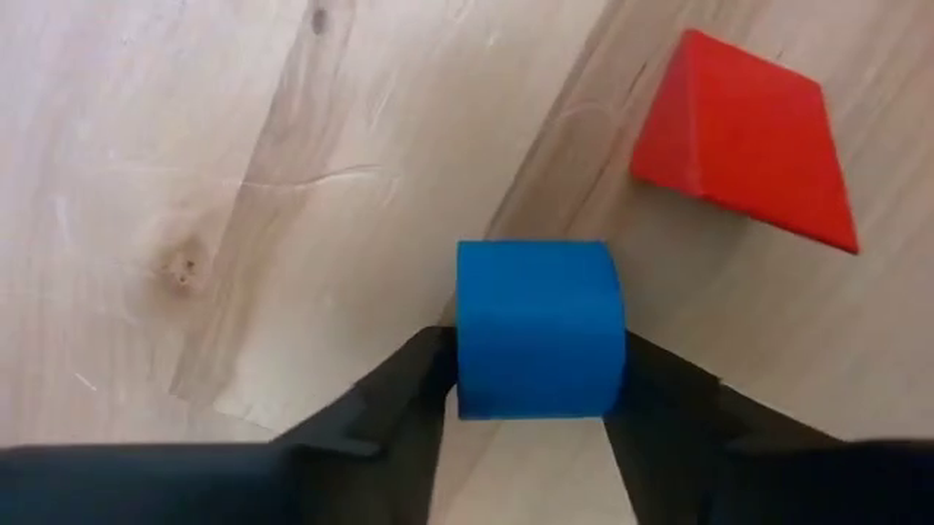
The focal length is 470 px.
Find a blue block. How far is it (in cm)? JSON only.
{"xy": [540, 293], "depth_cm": 7.8}
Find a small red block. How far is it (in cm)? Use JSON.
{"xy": [734, 146], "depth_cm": 7.2}
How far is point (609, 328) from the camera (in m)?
0.076
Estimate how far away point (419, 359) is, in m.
0.082
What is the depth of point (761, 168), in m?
0.072
